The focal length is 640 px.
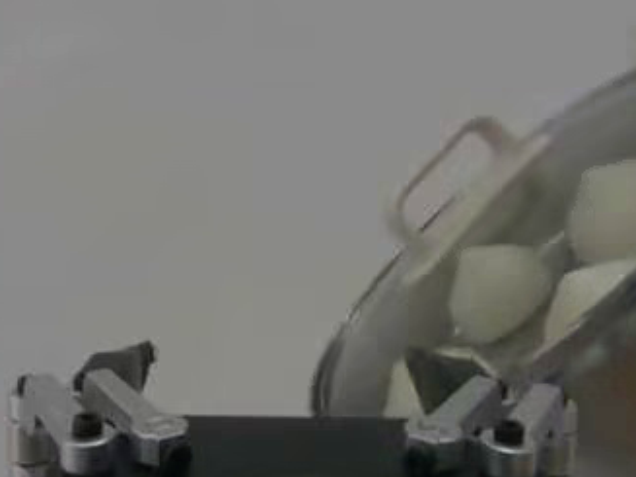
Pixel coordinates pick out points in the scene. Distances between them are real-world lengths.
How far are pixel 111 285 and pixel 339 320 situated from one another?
0.243m

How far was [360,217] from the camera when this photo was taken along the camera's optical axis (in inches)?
27.27

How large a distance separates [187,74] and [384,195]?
247 millimetres

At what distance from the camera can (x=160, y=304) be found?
665 millimetres

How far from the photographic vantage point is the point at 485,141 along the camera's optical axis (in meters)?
0.699

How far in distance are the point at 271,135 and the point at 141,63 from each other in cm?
16.1

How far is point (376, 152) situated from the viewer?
0.687 m

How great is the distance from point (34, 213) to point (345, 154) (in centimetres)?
33.6

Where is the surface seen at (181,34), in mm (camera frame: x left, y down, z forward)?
(147, -220, 667)

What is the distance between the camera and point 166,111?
2.189 ft

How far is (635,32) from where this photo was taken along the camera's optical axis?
28.26 inches

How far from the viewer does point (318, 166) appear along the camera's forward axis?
0.686 m

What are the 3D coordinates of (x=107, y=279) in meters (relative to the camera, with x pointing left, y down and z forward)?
(0.222, 0.043, 0.658)

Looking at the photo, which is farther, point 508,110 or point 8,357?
point 508,110

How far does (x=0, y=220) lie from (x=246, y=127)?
0.277m

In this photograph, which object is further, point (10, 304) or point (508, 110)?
point (508, 110)

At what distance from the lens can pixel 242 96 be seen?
0.677 meters

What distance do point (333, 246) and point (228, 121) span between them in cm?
17.4

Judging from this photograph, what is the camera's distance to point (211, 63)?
67.2 centimetres

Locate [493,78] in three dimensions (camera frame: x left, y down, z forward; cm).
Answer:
(-18.5, -17.1, 69.3)
